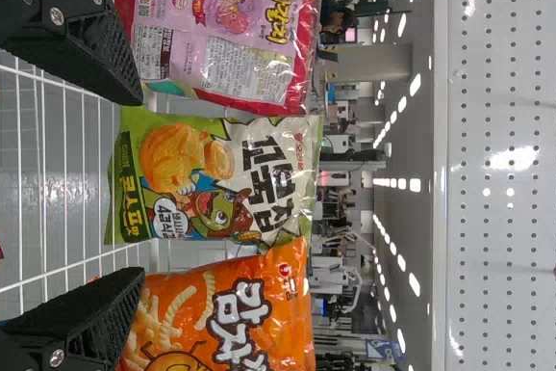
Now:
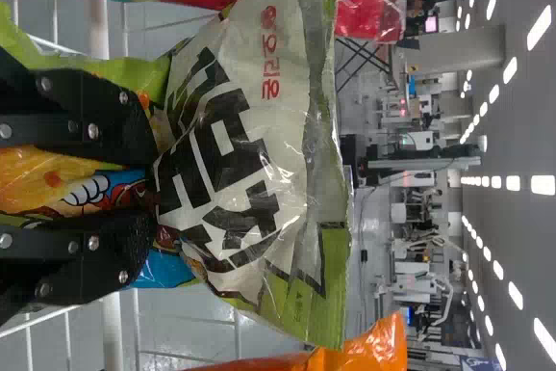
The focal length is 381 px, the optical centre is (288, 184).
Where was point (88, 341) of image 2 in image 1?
[143, 262]
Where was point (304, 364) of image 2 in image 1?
[263, 255]
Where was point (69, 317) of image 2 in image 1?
[138, 248]
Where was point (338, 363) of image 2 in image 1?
[277, 254]
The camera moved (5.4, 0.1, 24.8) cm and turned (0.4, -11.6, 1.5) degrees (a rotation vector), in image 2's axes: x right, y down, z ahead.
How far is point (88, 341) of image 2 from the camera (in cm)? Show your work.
In image 1: (143, 262)
Lens distortion: small
Corrected for the turn = (143, 262) rotated by (-0.4, 11.6, -1.5) degrees = (228, 263)
Shift in x = 228 − 88 = 140 px
Pixels from centre = 228 − 288 = -60 px
Depth = (focal length × move right − pixels from centre × move ahead) ÷ shift = (381 × 5.4 − (-60) × 24.8) ÷ 140 = (2057.4 − (-1488)) ÷ 140 = 3545.4 ÷ 140 = 25.3 cm
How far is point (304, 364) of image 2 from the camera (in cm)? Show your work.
In image 1: (263, 255)
Lens distortion: small
Corrected for the turn = (263, 255) rotated by (-0.4, 11.6, -1.5) degrees = (342, 258)
Shift in y = 258 − 364 = -106 px
Pixels from centre = 258 − 184 = 74 px
Depth = (focal length × move down − pixels from centre × move ahead) ÷ shift = (381 × 0.1 − 74 × 24.8) ÷ (-106) = (38.1 − 1835.2) ÷ (-106) = -1797.1 ÷ (-106) = 17.0 cm
